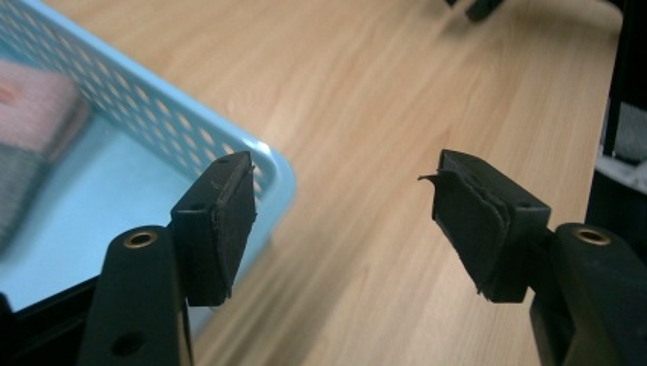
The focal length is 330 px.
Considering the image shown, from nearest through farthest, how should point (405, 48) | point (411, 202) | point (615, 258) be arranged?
point (615, 258), point (411, 202), point (405, 48)

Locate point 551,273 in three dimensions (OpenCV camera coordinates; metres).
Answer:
(0.047, 0.019, 0.068)

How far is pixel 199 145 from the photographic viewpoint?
0.557 feet

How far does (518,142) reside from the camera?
0.928 ft

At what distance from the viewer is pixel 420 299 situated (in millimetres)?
206

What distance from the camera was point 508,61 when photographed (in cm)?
33.8

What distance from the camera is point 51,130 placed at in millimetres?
203

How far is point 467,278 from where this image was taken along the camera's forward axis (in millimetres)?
216

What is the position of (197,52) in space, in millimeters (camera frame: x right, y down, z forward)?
(-111, -115, 291)

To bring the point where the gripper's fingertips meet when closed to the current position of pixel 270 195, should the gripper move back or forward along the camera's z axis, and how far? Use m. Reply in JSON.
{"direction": "forward", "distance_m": 0.027}

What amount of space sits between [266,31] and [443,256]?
255mm

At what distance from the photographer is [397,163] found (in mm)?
256

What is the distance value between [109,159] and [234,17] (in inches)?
7.25

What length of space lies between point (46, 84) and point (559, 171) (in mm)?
378

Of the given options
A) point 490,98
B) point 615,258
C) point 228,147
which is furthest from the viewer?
point 490,98

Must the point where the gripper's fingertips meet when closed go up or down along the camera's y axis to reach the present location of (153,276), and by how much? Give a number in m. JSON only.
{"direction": "down", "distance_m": 0.022}

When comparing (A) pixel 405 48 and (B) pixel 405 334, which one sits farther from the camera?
(A) pixel 405 48

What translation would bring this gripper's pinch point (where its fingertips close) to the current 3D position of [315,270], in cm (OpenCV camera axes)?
(-1.0, 5.9, 9.9)

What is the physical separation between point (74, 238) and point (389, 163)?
21.4 centimetres

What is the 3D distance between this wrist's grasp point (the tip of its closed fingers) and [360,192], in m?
0.133

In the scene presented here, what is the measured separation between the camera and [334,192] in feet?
0.775

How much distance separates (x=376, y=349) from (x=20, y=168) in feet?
0.774

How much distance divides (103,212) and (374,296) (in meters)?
0.177

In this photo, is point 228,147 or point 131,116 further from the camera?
point 131,116

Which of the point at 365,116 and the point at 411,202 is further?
the point at 365,116

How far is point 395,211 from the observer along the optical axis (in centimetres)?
23.5

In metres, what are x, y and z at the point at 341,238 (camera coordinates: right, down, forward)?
(0.011, 0.037, 0.220)
